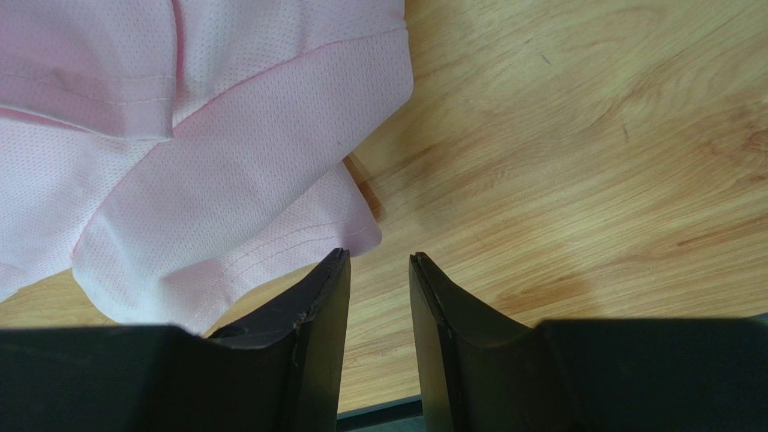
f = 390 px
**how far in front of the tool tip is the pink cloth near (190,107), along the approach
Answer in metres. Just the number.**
0.017

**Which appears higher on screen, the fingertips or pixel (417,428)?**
the fingertips

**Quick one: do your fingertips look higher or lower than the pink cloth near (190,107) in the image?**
lower

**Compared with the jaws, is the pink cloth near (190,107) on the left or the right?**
left

